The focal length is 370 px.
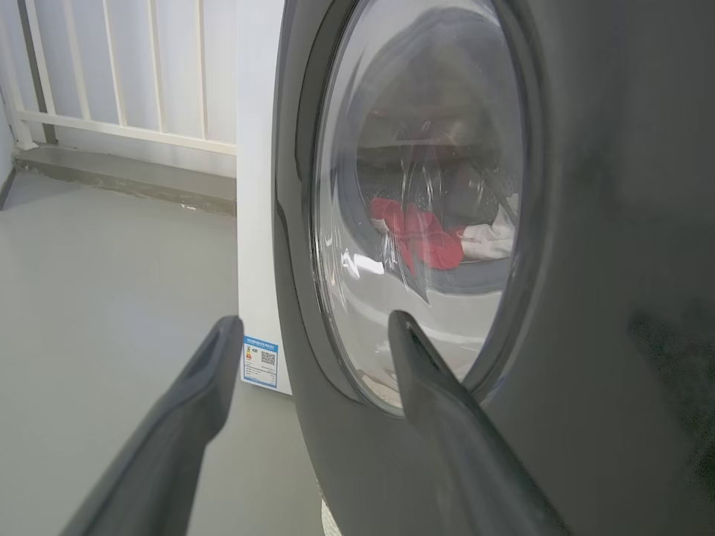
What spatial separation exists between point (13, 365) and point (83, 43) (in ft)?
3.119

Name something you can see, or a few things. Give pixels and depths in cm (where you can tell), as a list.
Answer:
- white railing [117,68]: 99.7 cm
- door [632,224]

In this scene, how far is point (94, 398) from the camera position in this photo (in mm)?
554

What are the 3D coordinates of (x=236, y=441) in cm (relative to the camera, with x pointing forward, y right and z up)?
(54.9, -18.6, -26.7)

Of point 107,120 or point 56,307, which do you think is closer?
point 56,307

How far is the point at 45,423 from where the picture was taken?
500 mm

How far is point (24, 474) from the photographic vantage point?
17.07 inches

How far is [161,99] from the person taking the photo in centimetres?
104.0

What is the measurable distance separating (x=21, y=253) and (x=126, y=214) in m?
0.321

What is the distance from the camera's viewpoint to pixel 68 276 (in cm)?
80.4

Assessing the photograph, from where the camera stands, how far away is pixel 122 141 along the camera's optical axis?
1.175 m

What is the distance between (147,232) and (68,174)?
46.8cm

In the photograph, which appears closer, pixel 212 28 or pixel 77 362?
pixel 77 362

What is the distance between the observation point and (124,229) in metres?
1.038

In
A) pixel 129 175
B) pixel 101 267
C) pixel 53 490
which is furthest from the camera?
pixel 129 175

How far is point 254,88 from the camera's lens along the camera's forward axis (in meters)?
0.390

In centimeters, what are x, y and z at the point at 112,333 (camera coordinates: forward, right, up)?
(68.3, -48.7, -13.3)

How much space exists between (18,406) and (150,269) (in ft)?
1.420
